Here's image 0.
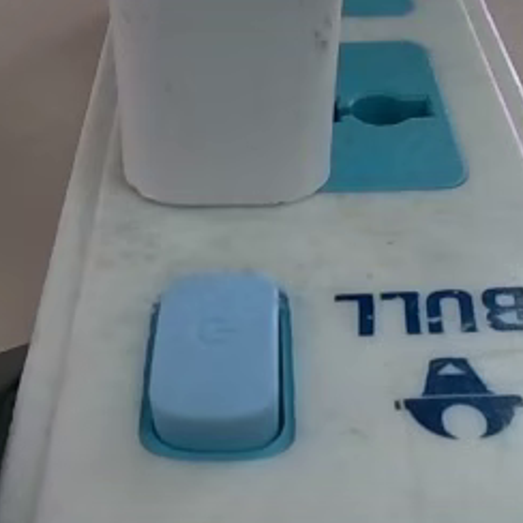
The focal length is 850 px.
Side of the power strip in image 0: right.
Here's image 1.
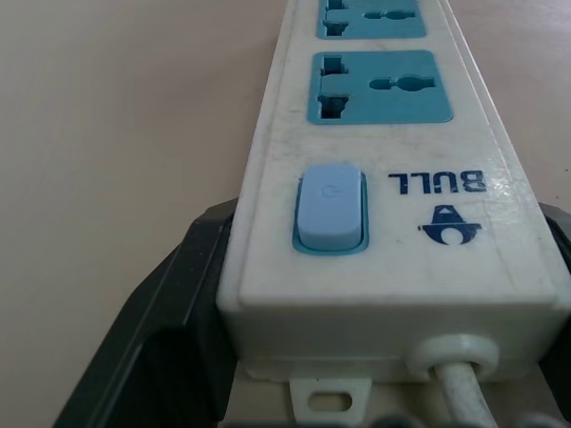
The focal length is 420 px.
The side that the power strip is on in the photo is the right.
